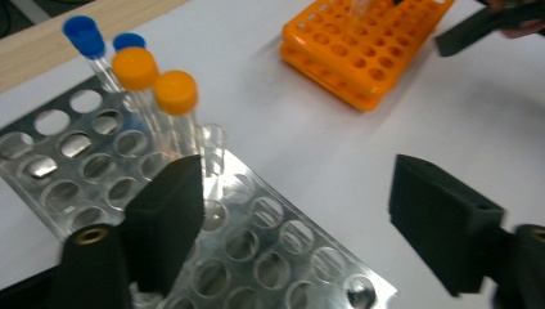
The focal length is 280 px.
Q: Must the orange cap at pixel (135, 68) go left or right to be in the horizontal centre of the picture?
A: Right.
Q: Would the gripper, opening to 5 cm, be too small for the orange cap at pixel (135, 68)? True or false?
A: False.
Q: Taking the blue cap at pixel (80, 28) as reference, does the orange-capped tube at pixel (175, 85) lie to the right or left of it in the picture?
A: Right.
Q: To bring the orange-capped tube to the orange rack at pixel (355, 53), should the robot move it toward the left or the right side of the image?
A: Right.
